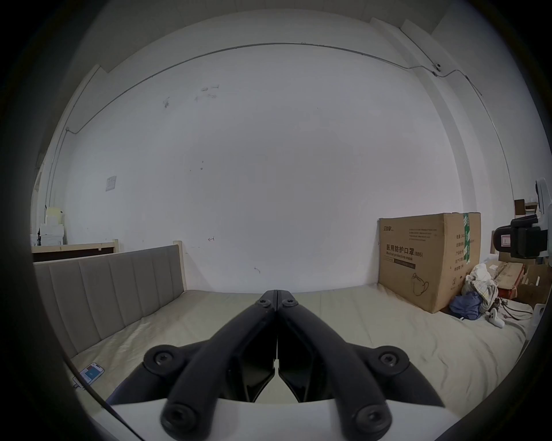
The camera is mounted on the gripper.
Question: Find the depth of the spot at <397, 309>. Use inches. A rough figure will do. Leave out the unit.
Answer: 24

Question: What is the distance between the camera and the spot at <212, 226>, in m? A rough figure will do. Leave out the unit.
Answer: 1.13

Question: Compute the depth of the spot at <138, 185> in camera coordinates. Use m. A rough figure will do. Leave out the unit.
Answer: 1.17

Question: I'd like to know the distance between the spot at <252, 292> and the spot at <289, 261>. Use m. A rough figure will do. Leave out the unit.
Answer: 0.35

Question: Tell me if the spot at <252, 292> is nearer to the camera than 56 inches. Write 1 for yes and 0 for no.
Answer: 1

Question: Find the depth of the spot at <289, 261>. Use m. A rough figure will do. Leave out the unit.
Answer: 1.11

